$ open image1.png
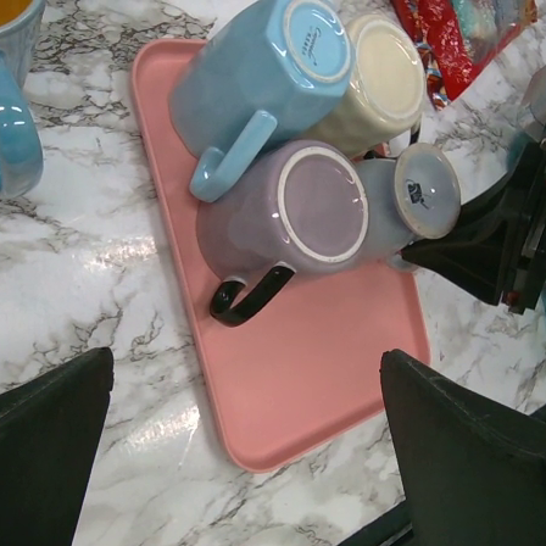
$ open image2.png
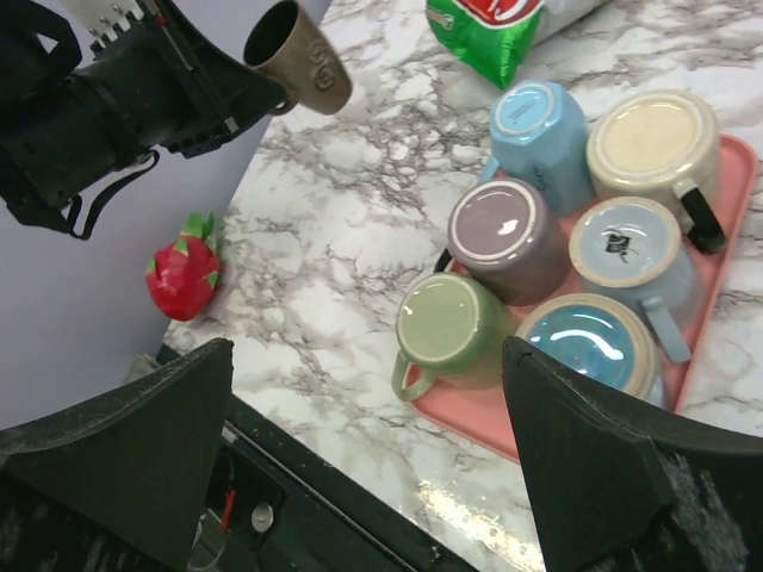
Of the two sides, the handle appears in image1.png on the left.
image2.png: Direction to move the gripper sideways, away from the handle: left.
